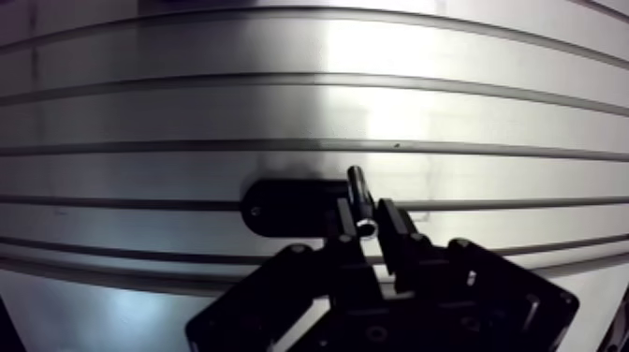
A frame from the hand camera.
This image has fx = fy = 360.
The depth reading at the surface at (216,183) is 28.0 cm.
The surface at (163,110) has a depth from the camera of 26.1 cm.
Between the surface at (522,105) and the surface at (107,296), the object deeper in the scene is the surface at (107,296).
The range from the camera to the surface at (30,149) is 27.0 cm.
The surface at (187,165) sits 27.5 cm from the camera.
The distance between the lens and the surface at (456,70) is 25.3 cm.
